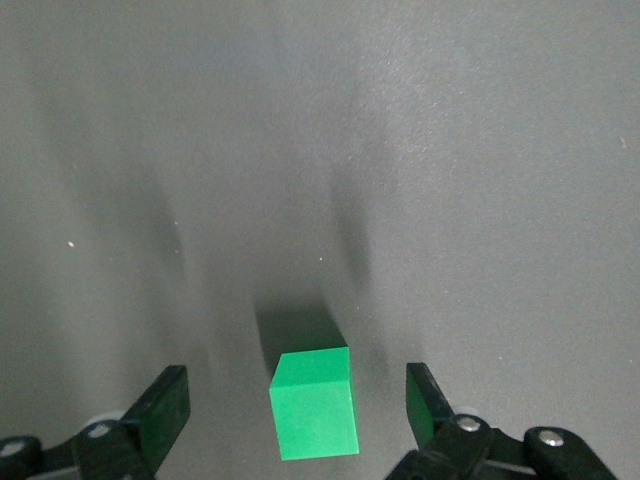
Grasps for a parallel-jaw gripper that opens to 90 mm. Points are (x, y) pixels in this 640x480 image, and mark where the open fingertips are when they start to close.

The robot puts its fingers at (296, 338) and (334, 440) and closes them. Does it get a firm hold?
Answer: Yes

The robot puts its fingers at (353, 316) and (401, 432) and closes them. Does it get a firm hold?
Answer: No

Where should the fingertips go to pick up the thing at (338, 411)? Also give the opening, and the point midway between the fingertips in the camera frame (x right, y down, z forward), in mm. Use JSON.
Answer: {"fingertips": [[259, 396], [376, 384]], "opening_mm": 56, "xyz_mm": [-3, 70, 184]}

